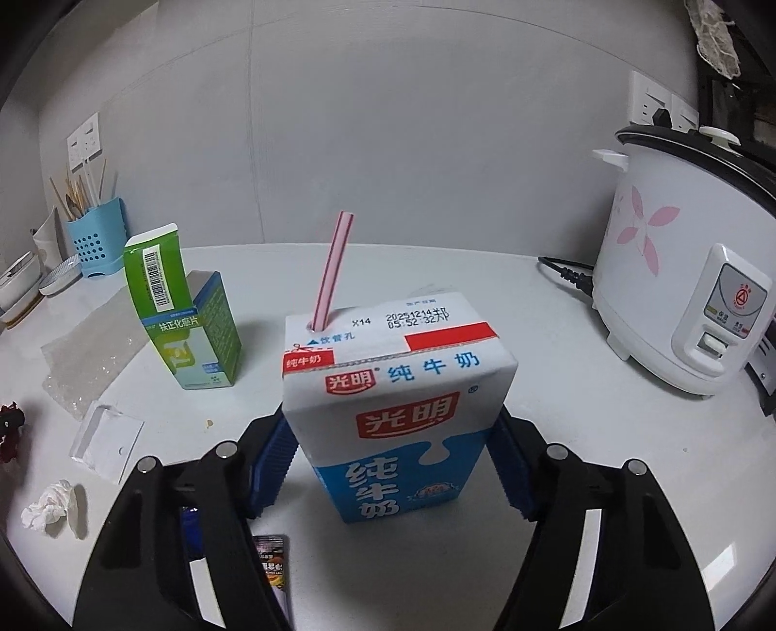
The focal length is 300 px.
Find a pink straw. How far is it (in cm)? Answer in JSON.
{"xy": [332, 272], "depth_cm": 9.0}
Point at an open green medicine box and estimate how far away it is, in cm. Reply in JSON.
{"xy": [189, 321], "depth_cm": 15.9}
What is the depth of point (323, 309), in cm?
9.0
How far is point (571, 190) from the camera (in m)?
0.328
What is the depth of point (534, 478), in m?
0.065
